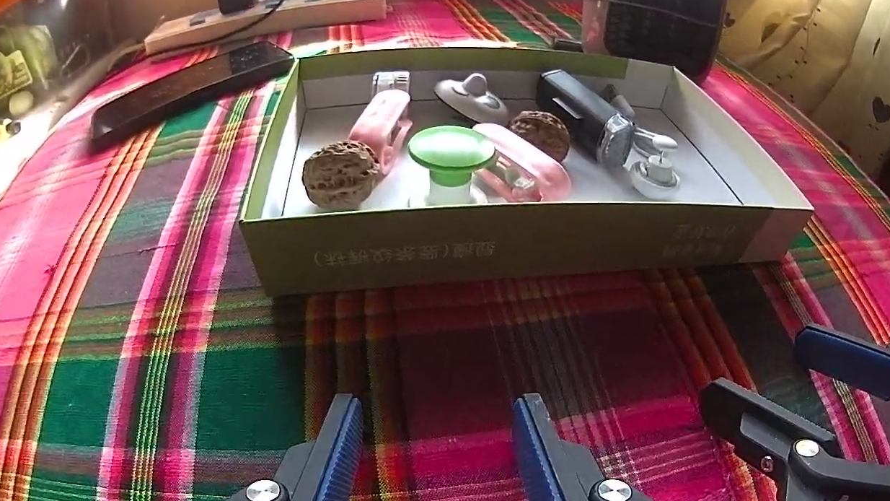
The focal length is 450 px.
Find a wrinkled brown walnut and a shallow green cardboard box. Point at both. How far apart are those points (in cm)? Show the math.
Wrinkled brown walnut: at (341, 174), depth ~ 16.3 cm
Shallow green cardboard box: at (509, 253), depth ~ 14.8 cm
Gap in the image plane ~ 6.9 cm
Depth gap = 16.3 - 14.8 = 1.5 cm
Total distance = sqrt(gap in the image plane**2 + depth gap**2) = sqrt(6.9**2 + 1.5**2) = 7.1 cm
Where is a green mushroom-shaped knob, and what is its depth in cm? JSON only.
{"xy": [451, 156], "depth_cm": 15.5}
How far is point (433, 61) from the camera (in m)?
0.23
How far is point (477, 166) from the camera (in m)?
0.15
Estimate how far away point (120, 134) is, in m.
0.23
